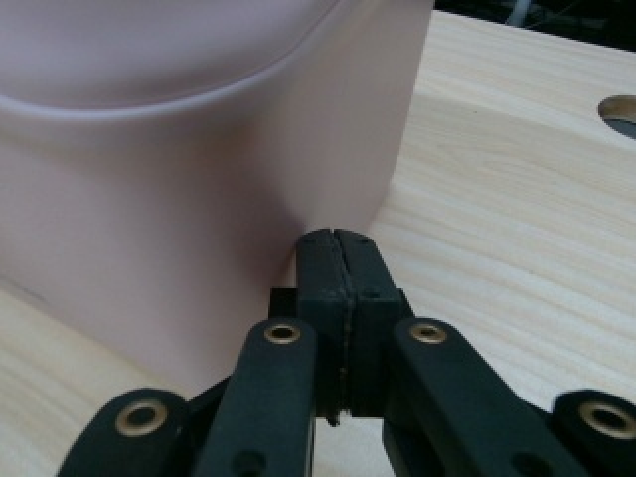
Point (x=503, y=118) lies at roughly 26.4cm from the camera.
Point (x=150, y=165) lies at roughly 6.2cm from the camera.
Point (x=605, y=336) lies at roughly 17.4cm from the camera.
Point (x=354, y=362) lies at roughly 8.0cm from the camera.
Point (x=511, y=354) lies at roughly 16.8cm from the camera.
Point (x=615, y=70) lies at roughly 30.2cm from the camera.
